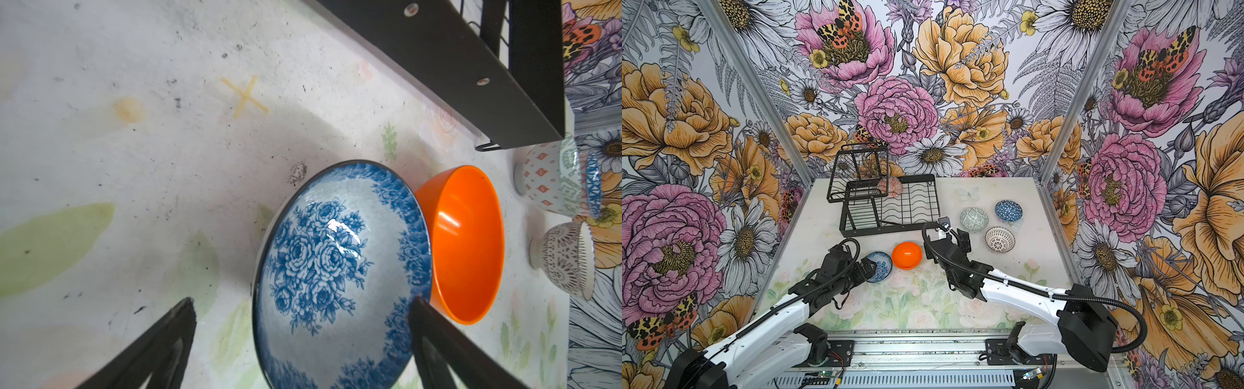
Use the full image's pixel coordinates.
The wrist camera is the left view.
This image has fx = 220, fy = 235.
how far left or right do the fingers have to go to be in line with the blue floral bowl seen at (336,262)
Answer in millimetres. Looks like 23 mm right.
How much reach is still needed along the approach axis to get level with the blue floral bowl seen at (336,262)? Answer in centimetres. 5.7 cm along the approach axis.
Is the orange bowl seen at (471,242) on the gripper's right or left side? right
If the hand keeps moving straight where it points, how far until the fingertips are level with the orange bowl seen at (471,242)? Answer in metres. It's 0.100 m.
